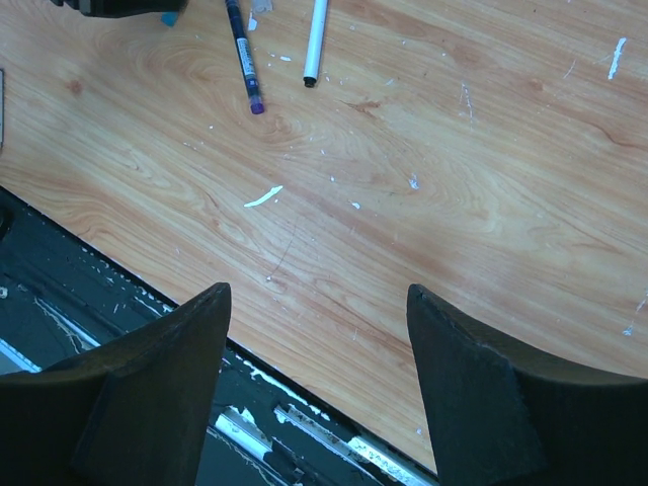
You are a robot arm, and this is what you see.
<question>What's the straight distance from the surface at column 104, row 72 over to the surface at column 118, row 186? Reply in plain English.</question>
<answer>The vector from the surface at column 104, row 72 to the surface at column 118, row 186 has a length of 10.2 centimeters.</answer>
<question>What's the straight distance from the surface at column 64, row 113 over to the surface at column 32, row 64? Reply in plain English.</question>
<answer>The vector from the surface at column 64, row 113 to the surface at column 32, row 64 has a length of 6.1 centimeters.</answer>
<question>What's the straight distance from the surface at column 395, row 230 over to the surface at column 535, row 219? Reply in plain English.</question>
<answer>The vector from the surface at column 395, row 230 to the surface at column 535, row 219 has a length of 9.0 centimeters.</answer>
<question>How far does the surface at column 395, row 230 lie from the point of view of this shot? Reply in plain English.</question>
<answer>The camera's distance to the surface at column 395, row 230 comes out to 27.7 centimeters.</answer>
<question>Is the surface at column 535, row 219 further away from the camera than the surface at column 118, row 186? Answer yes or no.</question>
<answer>no</answer>
